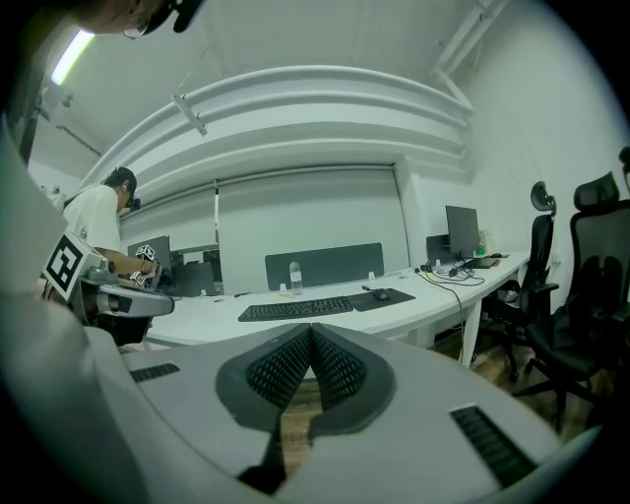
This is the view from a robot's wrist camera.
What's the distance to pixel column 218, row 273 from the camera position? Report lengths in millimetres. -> about 1194 millimetres
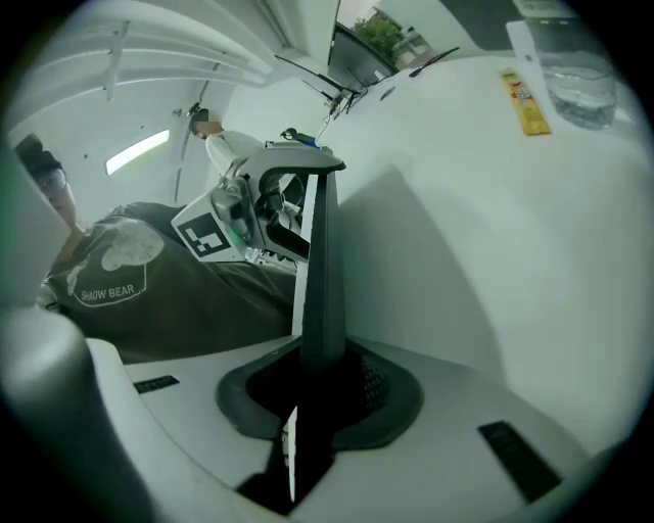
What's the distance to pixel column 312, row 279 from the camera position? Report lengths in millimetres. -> about 96 millimetres
